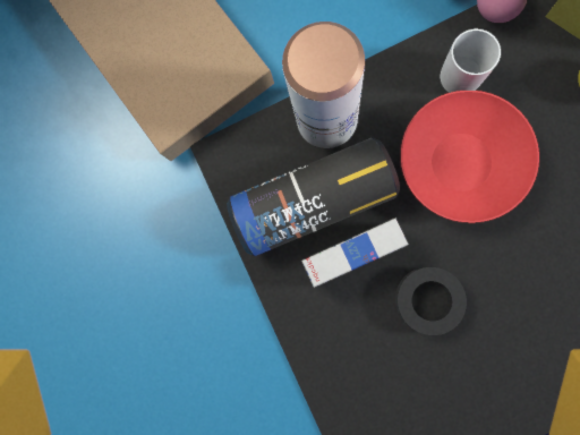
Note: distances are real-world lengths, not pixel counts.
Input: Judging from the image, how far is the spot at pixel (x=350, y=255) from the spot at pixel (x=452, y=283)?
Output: Roughly 4 inches
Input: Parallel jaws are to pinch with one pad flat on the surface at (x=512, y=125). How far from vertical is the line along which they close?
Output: Roughly 46°
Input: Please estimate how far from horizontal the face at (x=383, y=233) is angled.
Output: Roughly 0°
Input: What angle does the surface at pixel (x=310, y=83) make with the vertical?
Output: Roughly 89°
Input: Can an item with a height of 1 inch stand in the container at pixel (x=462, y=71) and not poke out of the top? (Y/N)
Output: Y
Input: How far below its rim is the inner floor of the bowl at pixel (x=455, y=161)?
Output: Roughly 1 inch
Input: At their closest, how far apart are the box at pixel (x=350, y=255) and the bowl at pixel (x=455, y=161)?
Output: Roughly 1 inch
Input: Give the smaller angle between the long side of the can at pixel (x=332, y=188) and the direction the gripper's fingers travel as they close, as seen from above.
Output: Roughly 22°
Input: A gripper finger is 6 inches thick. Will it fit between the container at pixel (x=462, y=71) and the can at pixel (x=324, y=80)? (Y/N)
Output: N
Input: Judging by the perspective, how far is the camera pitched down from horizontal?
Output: Roughly 82°
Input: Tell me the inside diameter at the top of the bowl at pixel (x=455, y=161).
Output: Roughly 4 inches
